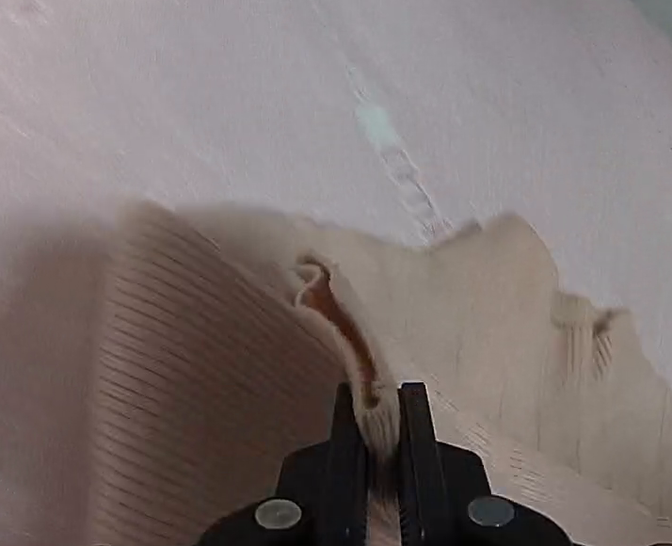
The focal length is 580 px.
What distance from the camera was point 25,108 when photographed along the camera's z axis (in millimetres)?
206

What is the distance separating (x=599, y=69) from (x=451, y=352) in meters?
0.584

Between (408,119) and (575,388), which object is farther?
(408,119)

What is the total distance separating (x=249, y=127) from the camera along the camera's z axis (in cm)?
26.7

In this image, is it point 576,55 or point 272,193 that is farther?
point 576,55

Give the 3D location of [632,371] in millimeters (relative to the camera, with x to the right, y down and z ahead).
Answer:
(173, 59, 302)

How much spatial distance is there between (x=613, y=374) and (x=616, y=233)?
0.552 ft

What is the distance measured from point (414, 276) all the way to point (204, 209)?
9.4 centimetres

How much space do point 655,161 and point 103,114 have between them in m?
0.589

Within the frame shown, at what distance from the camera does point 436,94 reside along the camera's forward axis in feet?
1.238

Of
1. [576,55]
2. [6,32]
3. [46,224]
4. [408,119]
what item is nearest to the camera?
[46,224]

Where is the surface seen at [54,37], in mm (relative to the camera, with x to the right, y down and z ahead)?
(-135, -108, 231)

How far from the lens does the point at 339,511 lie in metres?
0.078

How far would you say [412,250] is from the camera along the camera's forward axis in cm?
25.9

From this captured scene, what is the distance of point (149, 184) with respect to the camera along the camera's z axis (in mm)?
221

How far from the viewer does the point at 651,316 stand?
15.01 inches

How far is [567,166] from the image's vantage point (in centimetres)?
43.1
